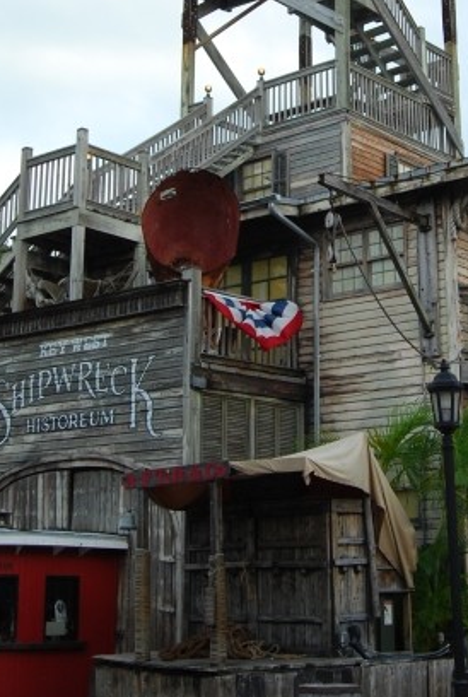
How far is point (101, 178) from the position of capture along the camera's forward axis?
21.5 meters

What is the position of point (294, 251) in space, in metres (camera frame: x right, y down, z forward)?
(1.03, -1.64, 21.81)

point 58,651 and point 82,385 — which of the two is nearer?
point 58,651

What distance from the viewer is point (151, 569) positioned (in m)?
18.4

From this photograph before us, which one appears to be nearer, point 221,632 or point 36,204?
point 221,632

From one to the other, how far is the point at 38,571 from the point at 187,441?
2.83m

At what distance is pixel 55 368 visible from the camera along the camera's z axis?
68.3ft

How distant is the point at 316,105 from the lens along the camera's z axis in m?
23.3

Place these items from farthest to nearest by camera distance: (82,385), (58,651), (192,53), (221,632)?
(192,53)
(82,385)
(58,651)
(221,632)

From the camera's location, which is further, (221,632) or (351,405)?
(351,405)

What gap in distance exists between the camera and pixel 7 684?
16514mm

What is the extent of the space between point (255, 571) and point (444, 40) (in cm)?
1390

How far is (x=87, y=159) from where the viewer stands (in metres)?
21.1

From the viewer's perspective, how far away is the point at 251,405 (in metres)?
19.7

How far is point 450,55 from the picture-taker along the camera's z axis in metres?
26.1

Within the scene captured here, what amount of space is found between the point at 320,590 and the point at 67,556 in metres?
3.60

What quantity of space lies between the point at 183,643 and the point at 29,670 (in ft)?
7.44

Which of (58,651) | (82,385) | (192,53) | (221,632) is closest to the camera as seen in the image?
(221,632)

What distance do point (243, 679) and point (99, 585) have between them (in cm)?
465

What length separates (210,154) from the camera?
2294 centimetres

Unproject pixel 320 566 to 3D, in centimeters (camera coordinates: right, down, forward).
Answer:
(105, 259, 1586)

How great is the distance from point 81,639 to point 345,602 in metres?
3.77

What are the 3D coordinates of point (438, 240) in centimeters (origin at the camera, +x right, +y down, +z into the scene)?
(315, -167, 1973)
